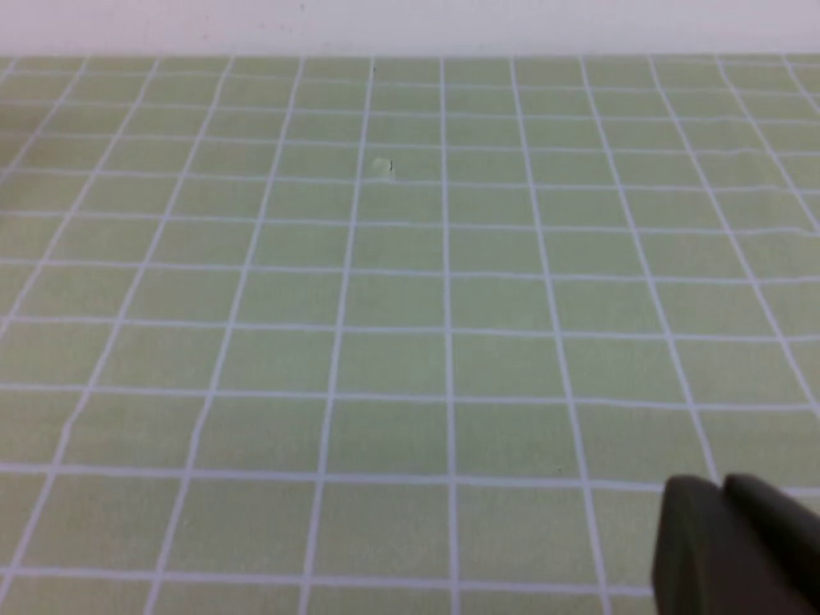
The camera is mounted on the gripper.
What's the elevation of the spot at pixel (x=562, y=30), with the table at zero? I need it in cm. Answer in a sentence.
It's 1.6 centimeters up.
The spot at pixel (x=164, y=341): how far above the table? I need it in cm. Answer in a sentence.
It's 0.0 centimeters up.
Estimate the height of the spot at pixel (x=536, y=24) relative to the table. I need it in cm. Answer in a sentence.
Its height is 2.1 centimeters.
